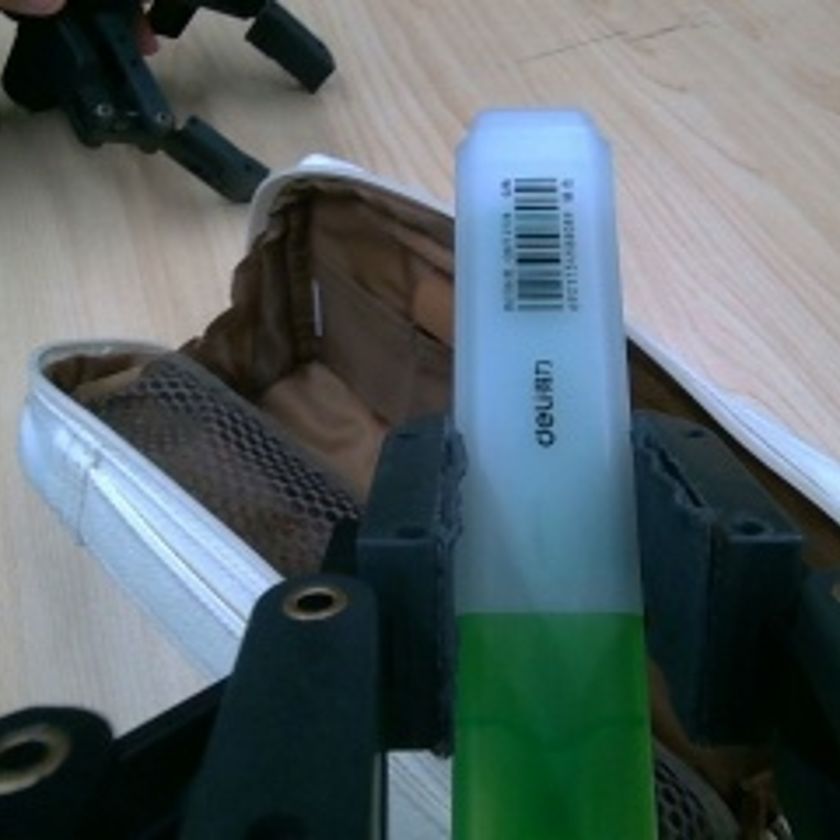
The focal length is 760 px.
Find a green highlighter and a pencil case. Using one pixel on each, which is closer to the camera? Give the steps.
Green highlighter: at (554, 761), depth ~ 7.8 cm
Pencil case: at (204, 442), depth ~ 20.1 cm
Compare the depths: 7.8 < 20.1
Closer: green highlighter
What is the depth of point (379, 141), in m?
0.36
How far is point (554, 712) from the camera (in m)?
0.08
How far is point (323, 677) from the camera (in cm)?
5.8
